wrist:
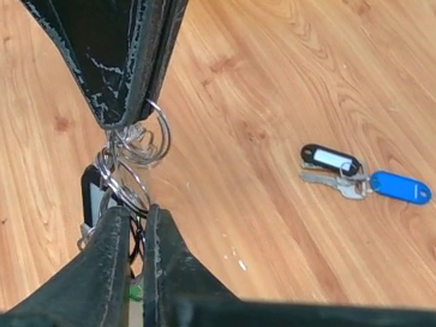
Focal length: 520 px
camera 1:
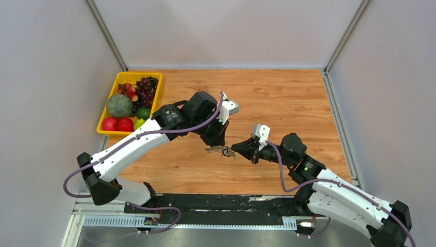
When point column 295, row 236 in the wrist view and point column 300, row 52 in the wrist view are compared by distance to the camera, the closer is point column 295, row 236 in the wrist view.
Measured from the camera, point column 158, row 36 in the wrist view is 12.8 cm away.
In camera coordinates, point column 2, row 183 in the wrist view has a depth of 40.3 cm.
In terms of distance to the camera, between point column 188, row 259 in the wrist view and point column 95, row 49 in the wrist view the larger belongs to point column 95, row 49 in the wrist view.
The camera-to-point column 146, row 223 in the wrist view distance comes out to 12.8 cm.
